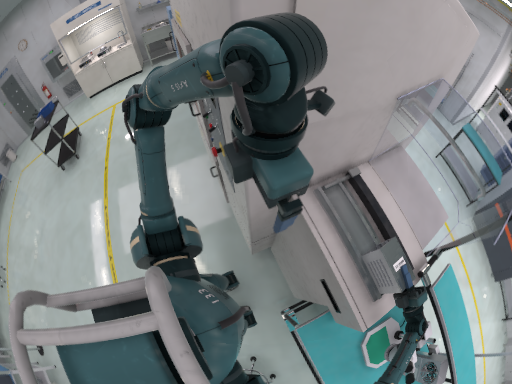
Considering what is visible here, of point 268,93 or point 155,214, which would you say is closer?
point 268,93

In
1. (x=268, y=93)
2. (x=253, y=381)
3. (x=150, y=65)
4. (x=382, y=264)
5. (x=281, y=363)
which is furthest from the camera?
(x=150, y=65)

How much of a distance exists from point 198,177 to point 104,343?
1.966 metres

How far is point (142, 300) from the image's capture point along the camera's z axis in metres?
0.213

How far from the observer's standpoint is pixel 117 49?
2.523 meters

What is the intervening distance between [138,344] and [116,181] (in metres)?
2.474

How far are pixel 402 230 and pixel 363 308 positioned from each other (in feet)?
1.170

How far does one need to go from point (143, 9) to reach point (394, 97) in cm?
519.7

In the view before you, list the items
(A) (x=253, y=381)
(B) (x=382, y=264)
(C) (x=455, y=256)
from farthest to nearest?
(C) (x=455, y=256)
(B) (x=382, y=264)
(A) (x=253, y=381)

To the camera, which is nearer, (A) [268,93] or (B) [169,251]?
(A) [268,93]

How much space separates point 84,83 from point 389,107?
203.48 inches

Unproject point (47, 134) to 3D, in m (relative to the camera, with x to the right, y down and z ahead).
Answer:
(-5.107, -1.408, 2.609)

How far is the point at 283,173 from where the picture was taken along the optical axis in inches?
6.69

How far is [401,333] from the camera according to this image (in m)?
0.601

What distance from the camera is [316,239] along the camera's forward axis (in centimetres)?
62.6

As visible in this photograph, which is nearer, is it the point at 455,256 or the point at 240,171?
the point at 240,171

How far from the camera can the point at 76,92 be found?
3.061 metres

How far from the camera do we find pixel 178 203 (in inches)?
72.70

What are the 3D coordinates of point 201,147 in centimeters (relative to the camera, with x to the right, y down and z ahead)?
(-63.8, -52.1, 217.6)

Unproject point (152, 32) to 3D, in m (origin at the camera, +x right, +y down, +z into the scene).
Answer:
(-2.177, -3.354, 2.690)

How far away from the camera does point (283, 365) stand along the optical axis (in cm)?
116.0

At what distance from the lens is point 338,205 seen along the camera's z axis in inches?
26.26

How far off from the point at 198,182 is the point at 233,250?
0.795 m
